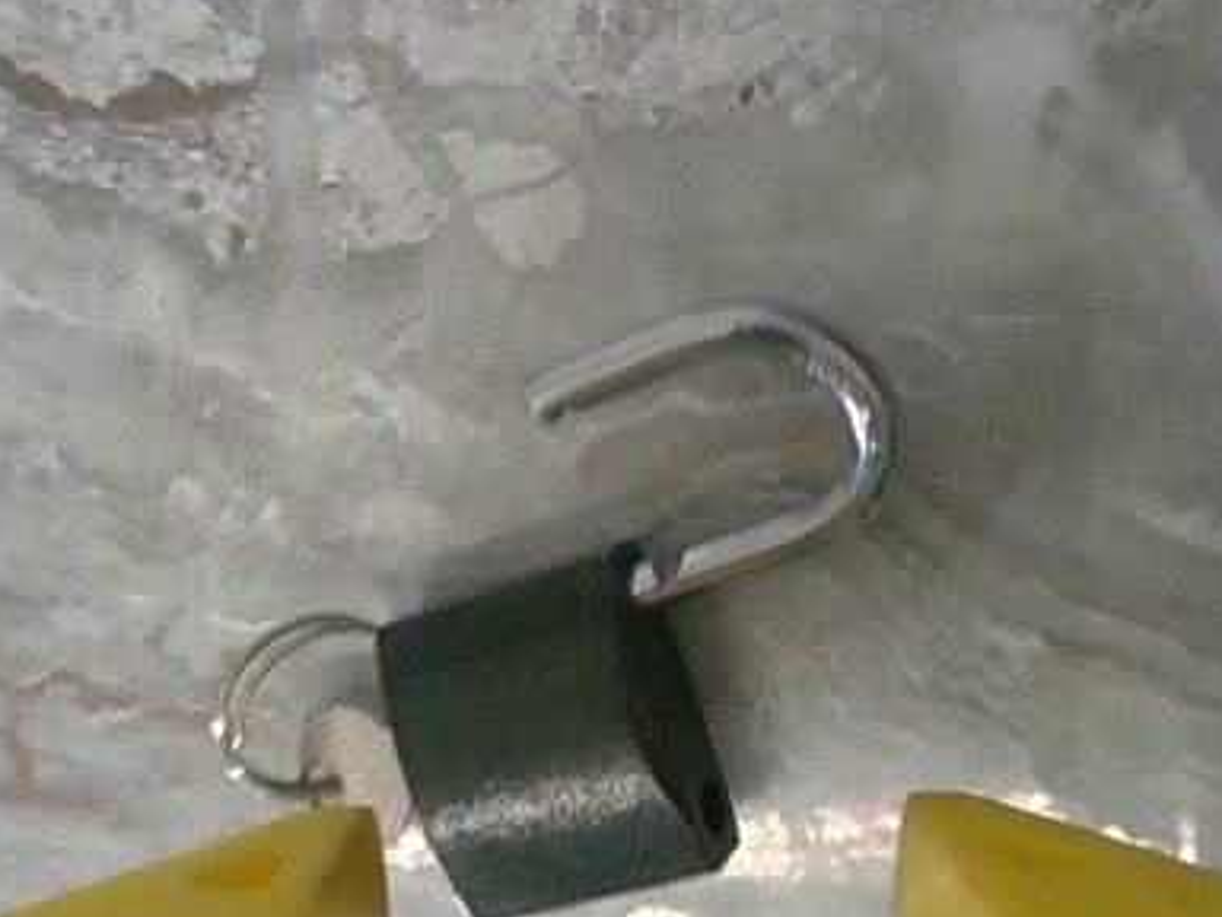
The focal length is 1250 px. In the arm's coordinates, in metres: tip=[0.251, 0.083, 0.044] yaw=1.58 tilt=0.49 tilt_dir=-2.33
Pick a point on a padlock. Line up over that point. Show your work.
Padlock: at (548, 727)
Spot straight below the gripper: (759, 713)
Offset right in the picture ≈ -0.016 m
Offset up in the picture ≈ 0.002 m
Picture right, in the arm's axes = (cos(yaw), sin(yaw)) = (cos(1.58), sin(1.58)) = (-0.009, 1.000)
Picture up, in the arm's axes = (-sin(yaw), cos(yaw)) = (-1.000, -0.009)
Move = offset right · picture right + offset up · picture up = -0.016 · (-0.009, 1.000) + 0.002 · (-1.000, -0.009) = (-0.002, -0.016) m
Target = tip + move = (0.251, 0.083) + (-0.002, -0.016) = (0.249, 0.067) m
Distance to move = √((-0.002)² + (-0.016)²) = 0.016 m
Lined up before moving (within 0.02 m)? 0.016 < 0.02, so yes
